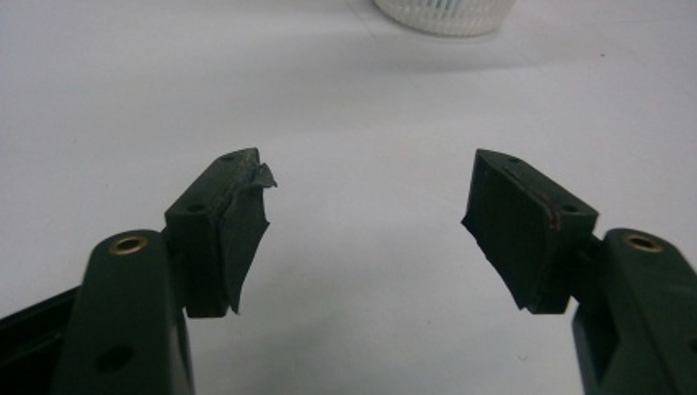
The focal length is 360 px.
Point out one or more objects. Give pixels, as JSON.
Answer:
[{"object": "basket", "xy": [447, 13]}]

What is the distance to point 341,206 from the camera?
168 mm

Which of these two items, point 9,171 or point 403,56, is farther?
point 403,56

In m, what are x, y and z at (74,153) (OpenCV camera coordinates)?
(-0.125, -0.020, 0.161)

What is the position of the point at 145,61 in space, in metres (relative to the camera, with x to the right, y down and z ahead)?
(-0.121, -0.081, 0.211)

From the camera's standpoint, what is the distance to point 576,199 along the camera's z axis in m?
0.082

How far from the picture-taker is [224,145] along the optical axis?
7.06 inches

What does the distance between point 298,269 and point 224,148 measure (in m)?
0.076

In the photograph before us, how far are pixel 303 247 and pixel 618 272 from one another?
0.361ft

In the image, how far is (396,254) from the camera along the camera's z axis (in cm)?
15.6

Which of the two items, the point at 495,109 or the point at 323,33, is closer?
the point at 495,109

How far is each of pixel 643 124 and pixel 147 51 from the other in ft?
1.131

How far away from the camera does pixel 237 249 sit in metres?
0.085

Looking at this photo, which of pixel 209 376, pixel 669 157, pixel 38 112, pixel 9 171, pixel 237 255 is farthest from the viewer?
pixel 669 157

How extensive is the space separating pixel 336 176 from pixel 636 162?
0.199 metres

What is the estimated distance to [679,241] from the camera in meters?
0.190

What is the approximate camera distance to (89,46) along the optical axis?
21.1 centimetres

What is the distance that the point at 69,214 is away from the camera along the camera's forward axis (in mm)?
142
